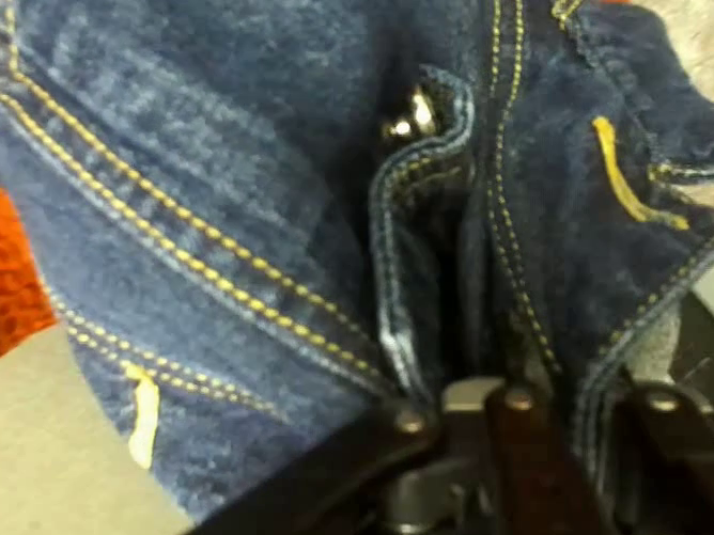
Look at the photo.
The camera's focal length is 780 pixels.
### From the camera, how far is the spot at <686, 477>, in mm? Leave out the unit.
98

### The spot at <10, 424> vs the spot at <372, 105>: is the first one farther from the camera?
Yes

### What is the true 3D distance from the spot at <686, 477> to the spot at <456, 496>, in mm? Leave out the unit.
37

### I'd like to know how much farther the spot at <603, 56> is than the spot at <303, 406> from where the camera is. Report lengths in mm. Leave out the unit.
36

### Let me know the depth of the spot at <636, 506>. Report lengths in mm. Leave out the unit.
124

### What's the distance to the spot at <456, 496> from the camera position, in mm? Leave out the unit.
122

